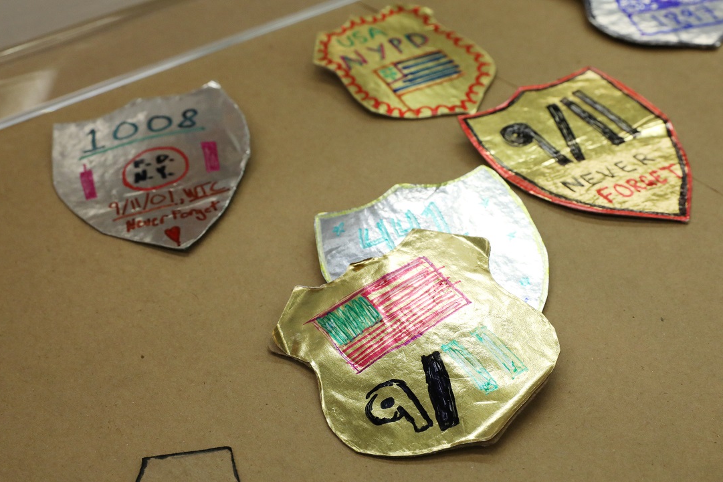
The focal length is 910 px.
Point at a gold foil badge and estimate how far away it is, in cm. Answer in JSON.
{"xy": [420, 347], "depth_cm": 32.1}
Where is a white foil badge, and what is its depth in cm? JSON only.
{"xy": [445, 216], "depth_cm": 35.8}
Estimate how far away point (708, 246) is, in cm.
36.7
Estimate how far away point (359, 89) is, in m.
0.42
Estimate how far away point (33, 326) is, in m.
0.34
